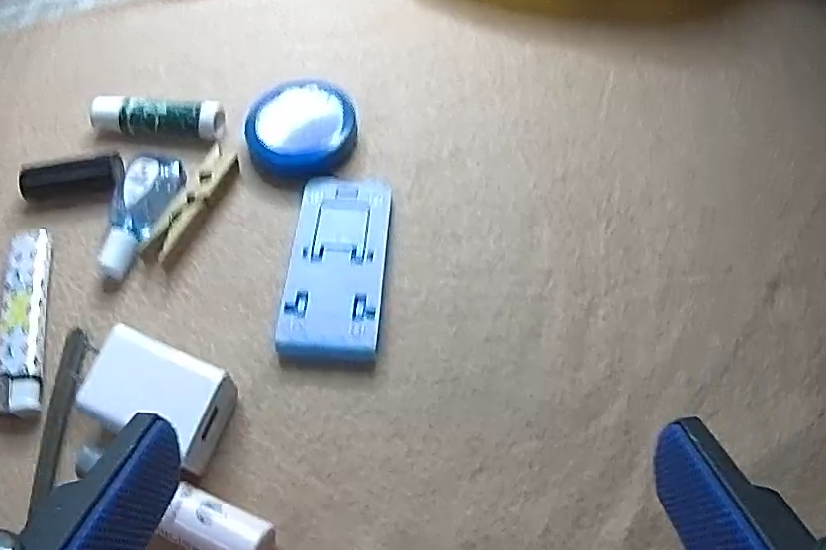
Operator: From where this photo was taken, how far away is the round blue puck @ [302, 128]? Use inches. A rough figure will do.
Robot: 10 inches
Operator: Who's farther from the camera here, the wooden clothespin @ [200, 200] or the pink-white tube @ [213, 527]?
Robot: the wooden clothespin
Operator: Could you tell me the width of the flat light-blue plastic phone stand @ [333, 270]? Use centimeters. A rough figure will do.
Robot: 4 centimeters
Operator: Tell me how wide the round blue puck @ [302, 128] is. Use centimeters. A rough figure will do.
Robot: 5 centimeters
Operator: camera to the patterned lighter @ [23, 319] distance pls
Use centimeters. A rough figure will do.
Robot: 21 centimeters
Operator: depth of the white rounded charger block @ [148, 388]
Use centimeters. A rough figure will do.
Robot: 19 centimeters
